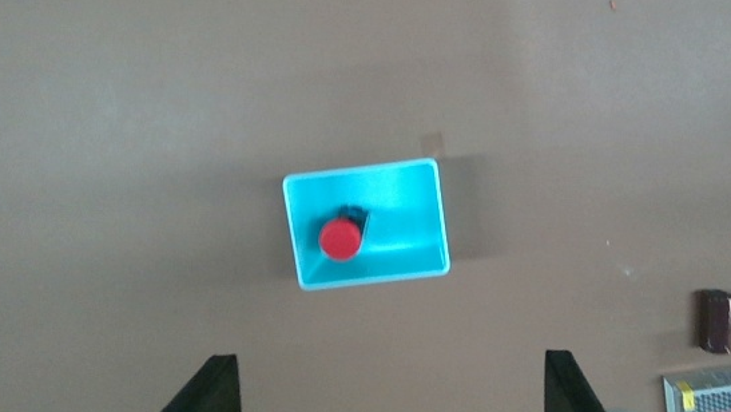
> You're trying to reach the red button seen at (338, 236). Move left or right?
left
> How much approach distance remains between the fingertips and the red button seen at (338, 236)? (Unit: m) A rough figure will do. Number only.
0.31
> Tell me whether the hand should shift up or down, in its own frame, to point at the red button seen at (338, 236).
down
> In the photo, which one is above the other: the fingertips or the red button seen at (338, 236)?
the red button seen at (338, 236)
